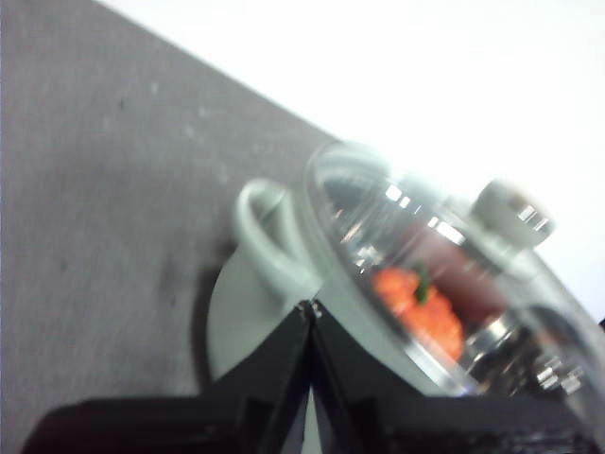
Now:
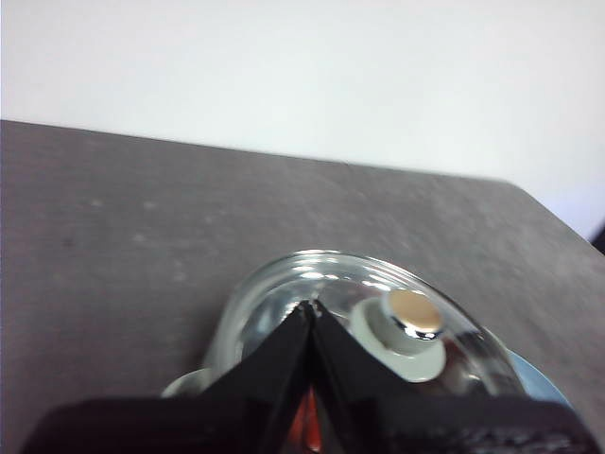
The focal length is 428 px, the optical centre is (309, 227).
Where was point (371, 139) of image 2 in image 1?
[416, 148]
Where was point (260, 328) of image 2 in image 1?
[329, 206]
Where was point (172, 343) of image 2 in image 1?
[206, 225]
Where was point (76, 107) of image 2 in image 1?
[157, 8]
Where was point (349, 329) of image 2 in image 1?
[448, 206]
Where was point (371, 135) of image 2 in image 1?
[417, 144]
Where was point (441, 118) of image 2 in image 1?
[487, 151]
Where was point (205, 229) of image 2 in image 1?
[252, 154]
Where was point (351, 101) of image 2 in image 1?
[411, 102]
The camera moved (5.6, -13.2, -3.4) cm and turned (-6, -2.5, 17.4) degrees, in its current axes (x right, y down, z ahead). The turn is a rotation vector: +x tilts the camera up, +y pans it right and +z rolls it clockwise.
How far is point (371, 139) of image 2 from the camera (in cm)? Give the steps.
Match in image 1: (416, 148)
Lens distortion: small
With the camera's turn undone = (416, 148) rotated by (6, 2.5, -17.4) degrees = (402, 67)
Shift in y = 67 − 139 = -72 px
Pixels from centre = 67 − 227 = -160 px
Depth = (focal length × move down − pixels from centre × move ahead) ÷ shift = (428 × (-13.2) − (-160) × (-3.4)) ÷ (-72) = (-5649.6 − 544) ÷ (-72) = -6193.6 ÷ (-72) = 86.0 cm
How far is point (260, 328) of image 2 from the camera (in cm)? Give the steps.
Match in image 1: (329, 206)
Lens distortion: small
With the camera's turn undone = (329, 206) rotated by (6, 2.5, -17.4) degrees = (334, 153)
Shift in y = 153 − 328 = -175 px
Pixels from centre = 153 − 227 = -74 px
Depth = (focal length × move down − pixels from centre × move ahead) ÷ shift = (428 × (-13.2) − (-74) × (-3.4)) ÷ (-175) = (-5649.6 − 251.6) ÷ (-175) = -5901.2 ÷ (-175) = 33.7 cm
